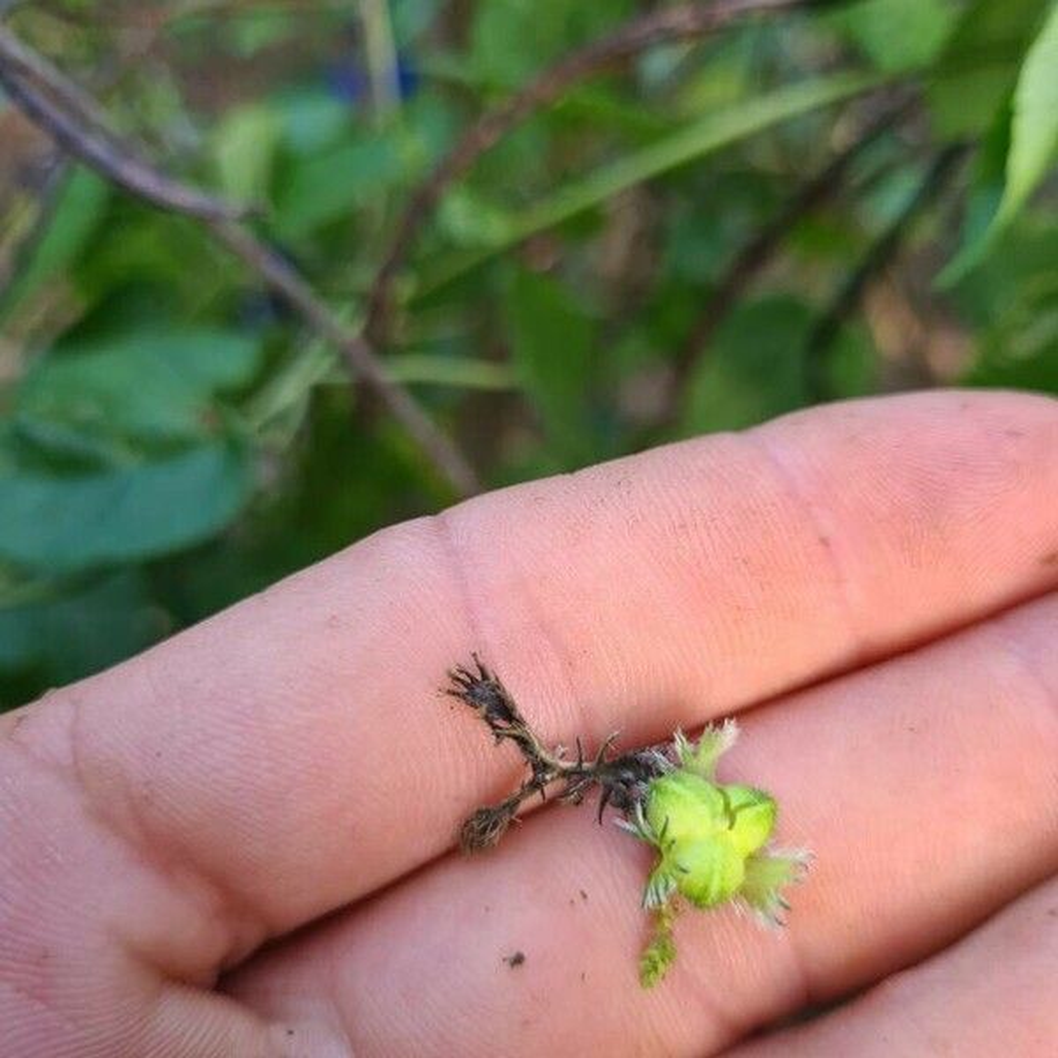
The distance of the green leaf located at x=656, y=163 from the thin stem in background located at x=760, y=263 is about 3 cm.
